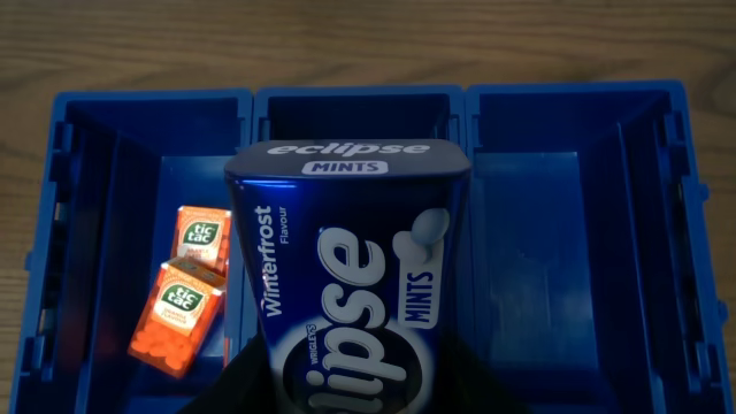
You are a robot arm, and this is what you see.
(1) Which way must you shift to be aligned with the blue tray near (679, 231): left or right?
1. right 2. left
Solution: 1. right
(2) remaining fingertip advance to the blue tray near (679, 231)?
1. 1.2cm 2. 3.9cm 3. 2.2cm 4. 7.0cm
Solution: 4. 7.0cm
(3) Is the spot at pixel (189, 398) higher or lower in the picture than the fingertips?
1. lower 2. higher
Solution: 1. lower
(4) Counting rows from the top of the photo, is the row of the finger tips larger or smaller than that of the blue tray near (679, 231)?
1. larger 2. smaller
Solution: 1. larger
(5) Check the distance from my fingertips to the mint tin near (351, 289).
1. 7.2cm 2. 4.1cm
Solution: 2. 4.1cm
